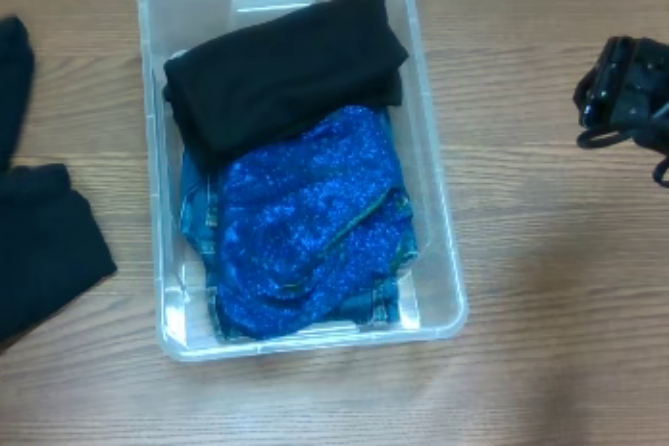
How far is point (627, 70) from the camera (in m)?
0.593
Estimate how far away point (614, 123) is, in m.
0.595
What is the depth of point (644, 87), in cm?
59.5
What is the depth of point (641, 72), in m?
0.594
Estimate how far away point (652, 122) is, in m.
0.596
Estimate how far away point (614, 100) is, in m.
0.596
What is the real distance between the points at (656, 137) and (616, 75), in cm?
5.1
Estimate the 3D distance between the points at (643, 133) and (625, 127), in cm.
1.3
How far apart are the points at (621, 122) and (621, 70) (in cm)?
3.6
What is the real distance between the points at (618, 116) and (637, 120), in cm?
1.4
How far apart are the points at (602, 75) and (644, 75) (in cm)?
2.9
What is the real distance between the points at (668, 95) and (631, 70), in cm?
3.0
